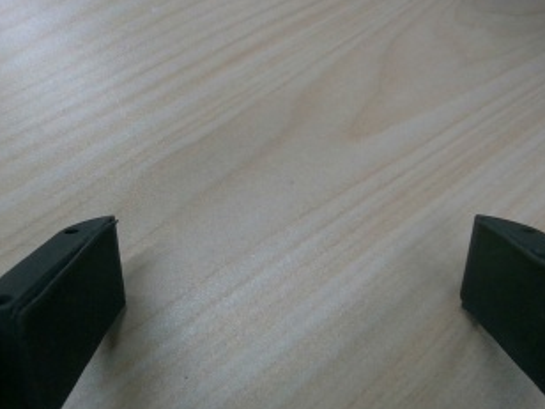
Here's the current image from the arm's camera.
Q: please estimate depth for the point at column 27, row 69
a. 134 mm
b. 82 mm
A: a.
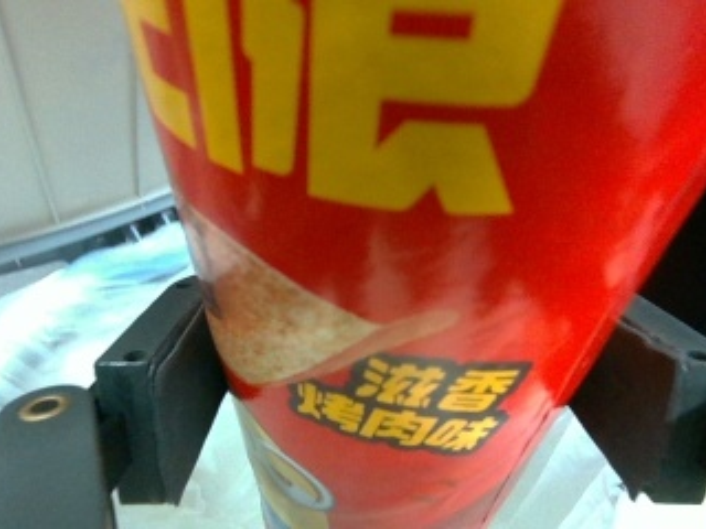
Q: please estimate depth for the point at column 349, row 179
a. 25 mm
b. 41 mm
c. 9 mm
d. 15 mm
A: b.
